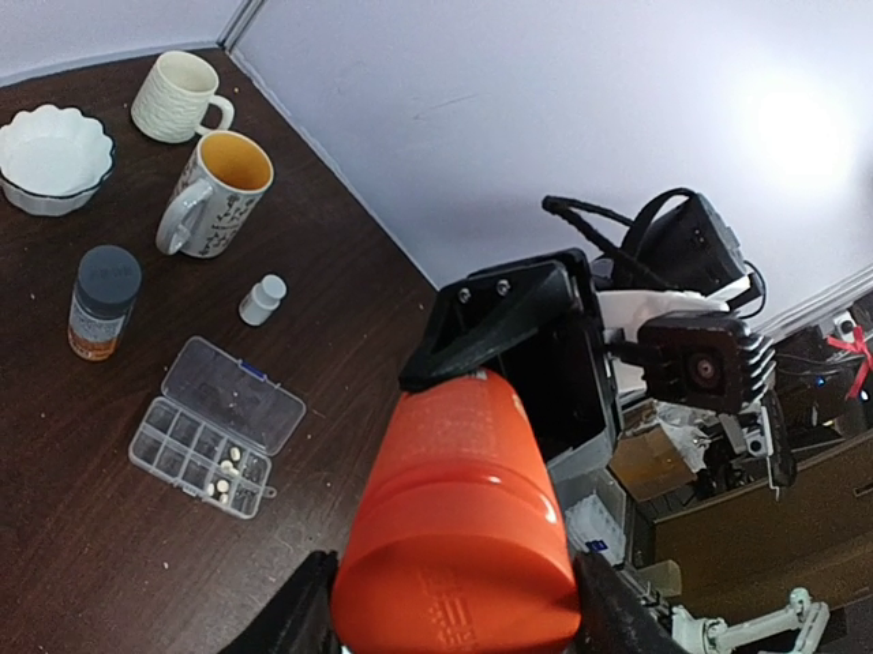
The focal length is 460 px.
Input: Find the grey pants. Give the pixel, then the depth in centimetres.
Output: Can't see any grey pants
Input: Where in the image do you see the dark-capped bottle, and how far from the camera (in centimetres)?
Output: [102, 300], 26 cm
